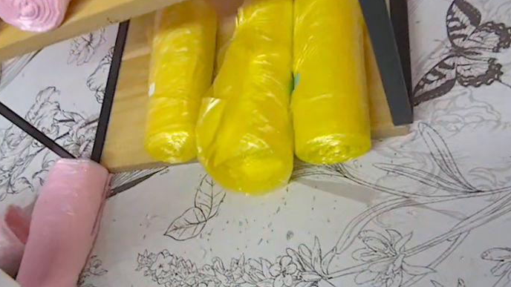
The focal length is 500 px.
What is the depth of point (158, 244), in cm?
43.0
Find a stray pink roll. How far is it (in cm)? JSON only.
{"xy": [76, 183], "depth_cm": 44.6}
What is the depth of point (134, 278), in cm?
42.8
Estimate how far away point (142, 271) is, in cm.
42.6
